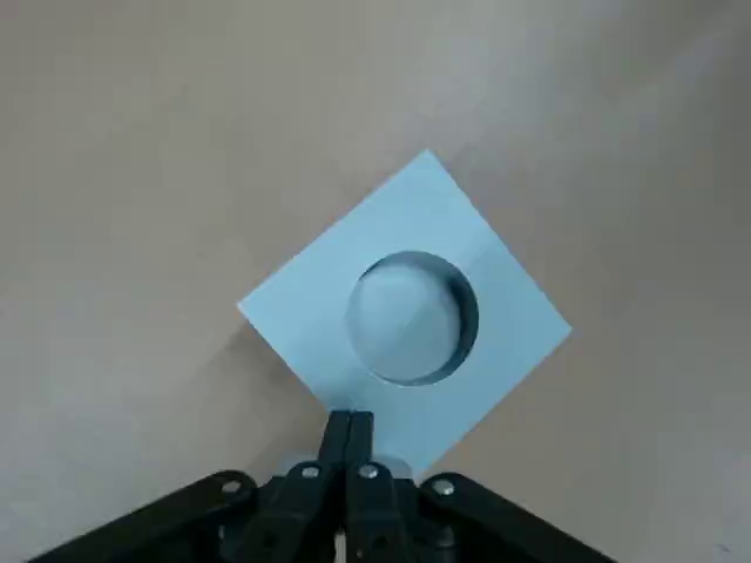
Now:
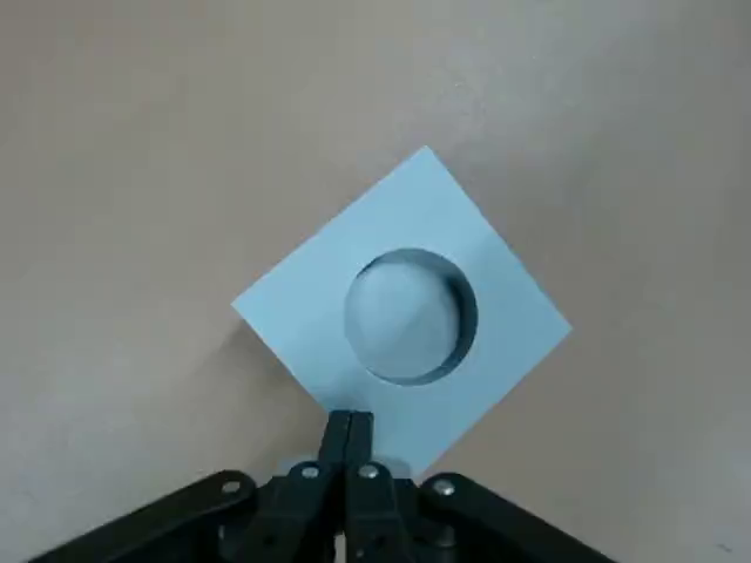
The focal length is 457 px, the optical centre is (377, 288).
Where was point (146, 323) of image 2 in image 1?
[149, 324]
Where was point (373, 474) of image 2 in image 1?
on the gripper
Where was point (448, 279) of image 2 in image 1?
[449, 281]
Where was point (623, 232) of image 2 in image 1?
[622, 235]
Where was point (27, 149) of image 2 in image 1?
[33, 153]
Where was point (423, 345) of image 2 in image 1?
[424, 346]
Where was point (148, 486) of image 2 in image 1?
[151, 486]
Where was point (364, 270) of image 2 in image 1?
[366, 273]
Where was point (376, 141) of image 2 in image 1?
[377, 145]
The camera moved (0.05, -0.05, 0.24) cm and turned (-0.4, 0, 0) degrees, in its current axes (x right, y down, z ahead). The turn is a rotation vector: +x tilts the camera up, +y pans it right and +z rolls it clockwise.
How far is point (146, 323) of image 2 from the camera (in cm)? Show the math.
Match in image 1: (149, 324)
Lens distortion: small
Without the rotation = (149, 324) rotated by (0.4, 0, 0) degrees = (149, 321)
Parallax in x = 149 - 146 = 3 px, too small to triangulate
Depth ≈ 22.8 cm
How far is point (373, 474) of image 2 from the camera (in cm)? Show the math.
Match in image 1: it moves with the camera, so can't triangulate
Depth ≈ 10.7 cm
